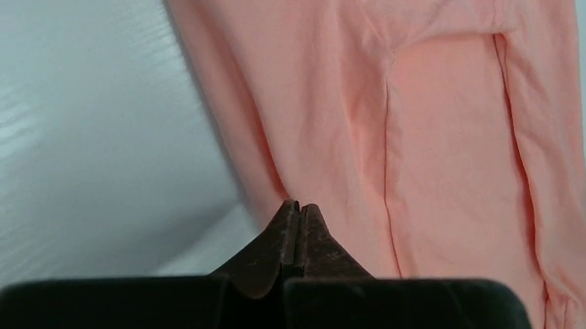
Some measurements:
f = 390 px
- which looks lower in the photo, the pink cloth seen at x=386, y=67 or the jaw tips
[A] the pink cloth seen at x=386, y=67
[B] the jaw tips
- B
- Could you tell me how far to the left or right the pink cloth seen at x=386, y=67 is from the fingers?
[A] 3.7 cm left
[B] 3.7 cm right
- B
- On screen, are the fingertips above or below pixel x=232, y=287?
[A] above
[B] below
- A
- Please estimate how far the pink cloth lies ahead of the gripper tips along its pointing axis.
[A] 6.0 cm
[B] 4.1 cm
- A
